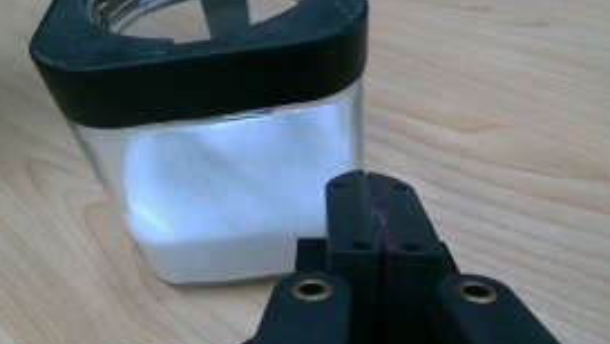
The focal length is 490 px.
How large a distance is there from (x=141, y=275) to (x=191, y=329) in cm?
2.9

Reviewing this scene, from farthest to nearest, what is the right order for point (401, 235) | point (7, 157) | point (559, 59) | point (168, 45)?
point (559, 59) → point (7, 157) → point (168, 45) → point (401, 235)

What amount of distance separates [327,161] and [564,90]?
147 millimetres

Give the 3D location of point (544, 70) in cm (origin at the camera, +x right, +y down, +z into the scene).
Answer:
(11.4, -4.8, 22.8)

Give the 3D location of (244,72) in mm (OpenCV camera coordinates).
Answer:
(-12, -20, 100)

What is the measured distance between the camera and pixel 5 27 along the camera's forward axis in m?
0.309

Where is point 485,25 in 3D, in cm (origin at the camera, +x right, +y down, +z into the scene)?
(9.8, -7.9, 26.3)

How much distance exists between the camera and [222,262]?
142 millimetres

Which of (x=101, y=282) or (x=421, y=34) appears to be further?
(x=421, y=34)

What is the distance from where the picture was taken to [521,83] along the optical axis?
0.222m

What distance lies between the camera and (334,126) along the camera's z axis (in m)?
0.117

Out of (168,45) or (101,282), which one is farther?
(101,282)

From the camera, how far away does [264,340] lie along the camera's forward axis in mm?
61

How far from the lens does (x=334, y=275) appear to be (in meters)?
0.074

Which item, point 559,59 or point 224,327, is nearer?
point 224,327

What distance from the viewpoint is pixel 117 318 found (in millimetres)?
149

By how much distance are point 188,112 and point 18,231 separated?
0.115 meters

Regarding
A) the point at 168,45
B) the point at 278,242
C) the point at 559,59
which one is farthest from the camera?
the point at 559,59

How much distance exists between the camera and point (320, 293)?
71 millimetres

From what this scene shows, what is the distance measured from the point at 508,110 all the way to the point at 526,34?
70 mm

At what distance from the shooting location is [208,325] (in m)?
0.145

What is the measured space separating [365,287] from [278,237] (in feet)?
0.212

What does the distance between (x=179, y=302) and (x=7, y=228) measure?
79mm
